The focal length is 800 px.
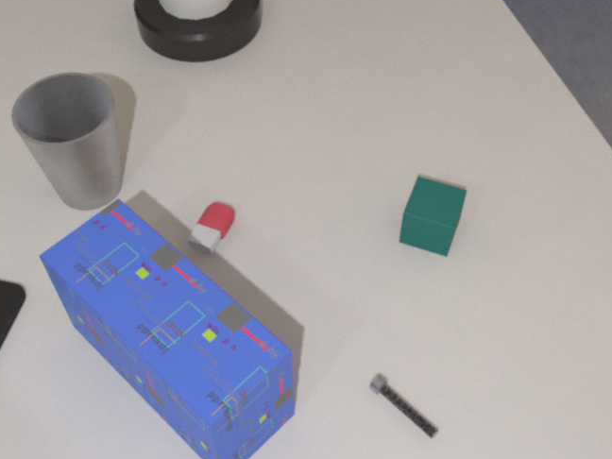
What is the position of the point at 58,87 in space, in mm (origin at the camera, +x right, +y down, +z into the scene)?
(-202, -116, 652)

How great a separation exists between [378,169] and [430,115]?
0.08 meters

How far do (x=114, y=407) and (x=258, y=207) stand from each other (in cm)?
20.6

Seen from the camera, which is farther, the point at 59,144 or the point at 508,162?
the point at 508,162

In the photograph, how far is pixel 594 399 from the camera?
22.94 inches

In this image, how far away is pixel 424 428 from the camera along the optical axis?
56.2cm

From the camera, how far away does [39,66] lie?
79.2cm

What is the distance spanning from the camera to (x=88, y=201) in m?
0.67

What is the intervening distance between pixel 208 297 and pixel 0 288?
0.690ft

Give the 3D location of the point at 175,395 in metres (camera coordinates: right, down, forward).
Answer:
(-0.079, 0.100, 0.488)

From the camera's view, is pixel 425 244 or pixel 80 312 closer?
pixel 80 312

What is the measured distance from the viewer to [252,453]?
55.7cm

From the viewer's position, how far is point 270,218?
67.9 cm

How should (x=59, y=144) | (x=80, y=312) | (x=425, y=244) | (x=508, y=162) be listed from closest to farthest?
(x=80, y=312), (x=59, y=144), (x=425, y=244), (x=508, y=162)

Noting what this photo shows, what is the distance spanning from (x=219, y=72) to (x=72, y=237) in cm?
29.6

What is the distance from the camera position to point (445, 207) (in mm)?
634

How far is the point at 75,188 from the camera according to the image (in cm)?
65.4
